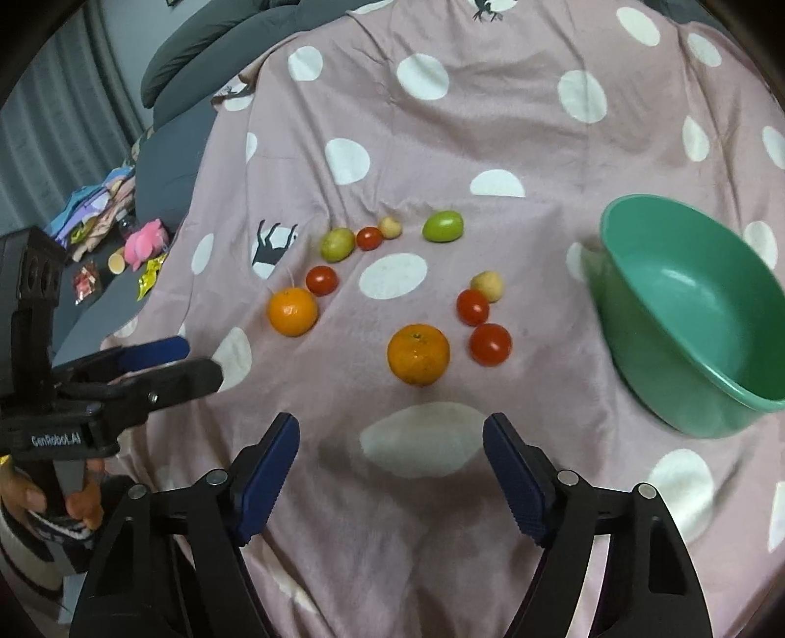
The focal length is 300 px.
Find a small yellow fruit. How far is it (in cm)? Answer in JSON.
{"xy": [489, 282], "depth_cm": 22.4}
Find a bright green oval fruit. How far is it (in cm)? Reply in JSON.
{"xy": [442, 226], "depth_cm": 29.4}
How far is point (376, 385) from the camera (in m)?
0.207
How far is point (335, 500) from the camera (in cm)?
14.4
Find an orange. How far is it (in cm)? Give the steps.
Position in the image: (418, 351)
Opposite edges: (387, 355), (449, 355)
Span in the image = 449 - 387 = 62 px
Actual span ≈ 4.0 cm
Distance from the camera = focal length × actual span / span in the image = 300 × 4.0 / 62 = 19.4 cm
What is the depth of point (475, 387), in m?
0.184
